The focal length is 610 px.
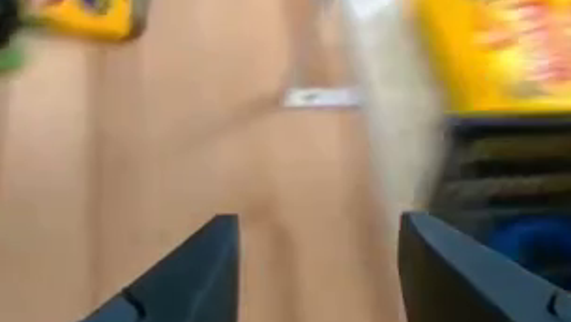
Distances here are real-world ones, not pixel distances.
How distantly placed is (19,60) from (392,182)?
0.275 m

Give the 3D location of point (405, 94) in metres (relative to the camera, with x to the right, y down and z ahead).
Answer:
(0.055, -0.031, 0.280)

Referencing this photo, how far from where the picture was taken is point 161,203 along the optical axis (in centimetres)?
37.6

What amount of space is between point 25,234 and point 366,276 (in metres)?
0.204

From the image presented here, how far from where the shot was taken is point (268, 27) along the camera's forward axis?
46.2 centimetres

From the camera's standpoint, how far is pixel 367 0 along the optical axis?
1.000 feet

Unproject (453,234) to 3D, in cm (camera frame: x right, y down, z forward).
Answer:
(2.6, 1.2, 9.6)

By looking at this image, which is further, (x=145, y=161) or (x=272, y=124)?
(x=272, y=124)

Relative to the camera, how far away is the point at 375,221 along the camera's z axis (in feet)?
1.321

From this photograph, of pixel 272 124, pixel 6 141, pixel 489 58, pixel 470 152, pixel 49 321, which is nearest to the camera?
pixel 470 152

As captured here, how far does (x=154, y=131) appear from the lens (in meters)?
0.397

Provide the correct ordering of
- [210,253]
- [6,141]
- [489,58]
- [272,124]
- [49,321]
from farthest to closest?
[272,124], [6,141], [49,321], [489,58], [210,253]

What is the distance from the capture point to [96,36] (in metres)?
0.421

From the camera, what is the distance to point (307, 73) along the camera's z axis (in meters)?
0.448

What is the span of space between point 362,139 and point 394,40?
14.3cm

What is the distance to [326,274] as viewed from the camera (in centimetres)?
37.8

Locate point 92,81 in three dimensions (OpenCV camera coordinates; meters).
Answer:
(-0.129, -0.054, 0.406)

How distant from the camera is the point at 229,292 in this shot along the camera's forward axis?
0.088 m

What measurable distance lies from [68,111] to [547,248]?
29.3 centimetres

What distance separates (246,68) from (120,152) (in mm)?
112

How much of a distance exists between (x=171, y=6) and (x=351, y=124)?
16.0 cm

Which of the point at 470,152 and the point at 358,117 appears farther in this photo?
the point at 358,117

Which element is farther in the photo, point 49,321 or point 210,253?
point 49,321
